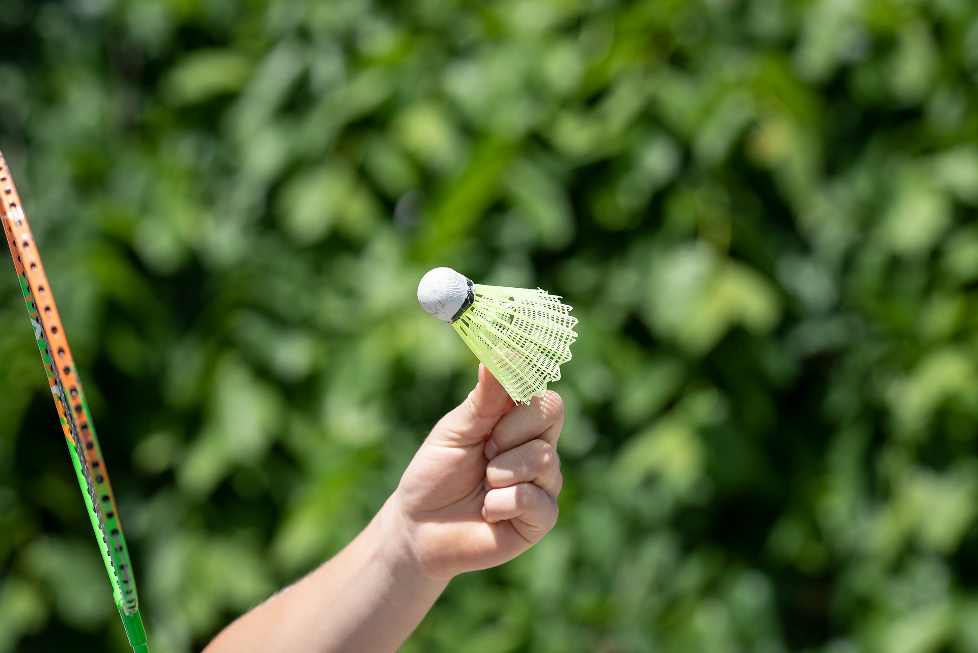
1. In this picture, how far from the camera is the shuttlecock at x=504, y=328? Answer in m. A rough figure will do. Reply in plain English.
The z-distance from the camera to the shuttlecock at x=504, y=328 is 0.67 metres.
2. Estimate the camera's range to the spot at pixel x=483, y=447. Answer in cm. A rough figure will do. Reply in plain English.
Seen from the camera, the spot at pixel x=483, y=447 lies at a depth of 69 centimetres.
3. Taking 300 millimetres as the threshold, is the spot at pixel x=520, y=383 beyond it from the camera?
Yep.
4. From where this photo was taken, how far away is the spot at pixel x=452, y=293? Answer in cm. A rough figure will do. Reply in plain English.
From the viewpoint of this photo, the spot at pixel x=452, y=293 is 61 centimetres away.
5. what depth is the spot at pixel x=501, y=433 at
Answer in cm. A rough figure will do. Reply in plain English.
In camera coordinates, the spot at pixel x=501, y=433 has a depth of 67 centimetres.
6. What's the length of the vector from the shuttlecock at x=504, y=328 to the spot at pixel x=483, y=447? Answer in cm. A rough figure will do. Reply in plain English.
The distance of the shuttlecock at x=504, y=328 from the spot at pixel x=483, y=447 is about 7 centimetres.
